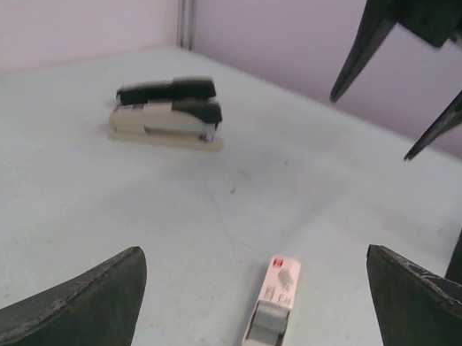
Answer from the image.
Could you tell me how far to the left or right the stapler at 166,115 is from the fingers?
A) right 120mm
B) left 120mm
Answer: B) left 120mm
Would the stapler at 166,115 remain out ahead of the end effector after it moves 200mm forward?
A) Yes
B) No
Answer: A) Yes
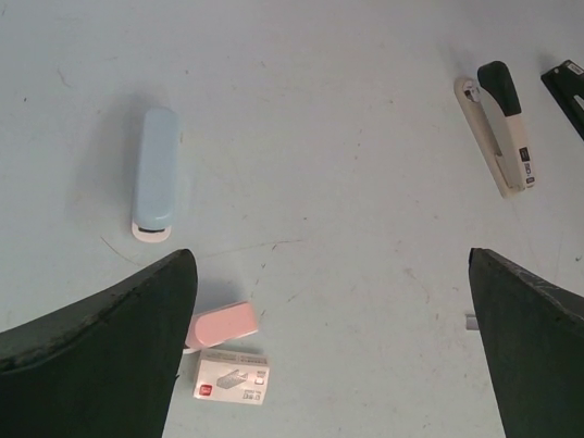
Could you tell me how far to the left or right the pink block at 222,326 is from the fingers?
A) left 81mm
B) right 81mm
Answer: A) left 81mm
Would the small white box at 234,377 remain out ahead of the end effector after it moves 23mm forward?
A) No
B) Yes
Answer: B) Yes
